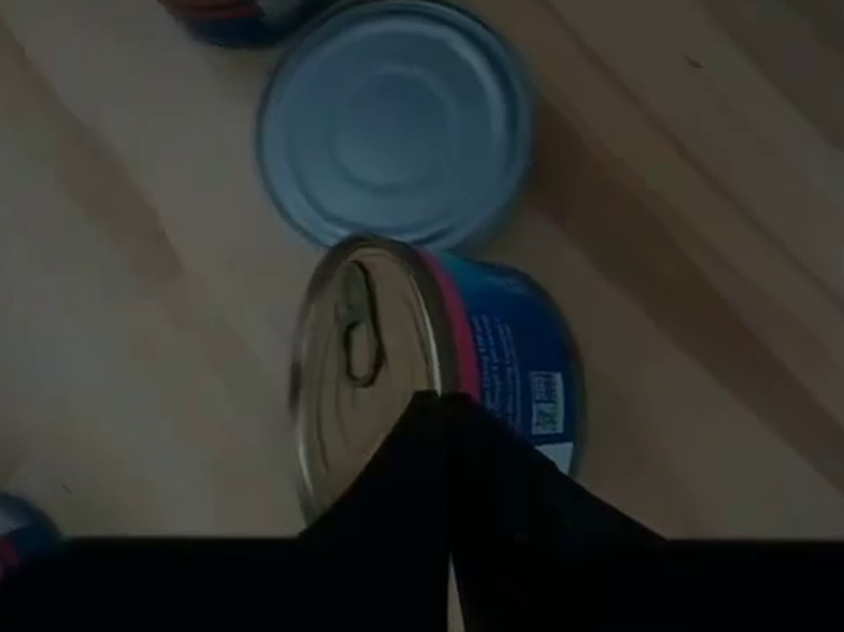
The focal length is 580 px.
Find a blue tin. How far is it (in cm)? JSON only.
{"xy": [232, 16], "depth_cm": 19.5}
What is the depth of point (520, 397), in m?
0.135
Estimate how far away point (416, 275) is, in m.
0.127
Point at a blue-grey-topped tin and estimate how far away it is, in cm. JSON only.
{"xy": [395, 116], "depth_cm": 17.4}
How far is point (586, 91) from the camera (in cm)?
20.0
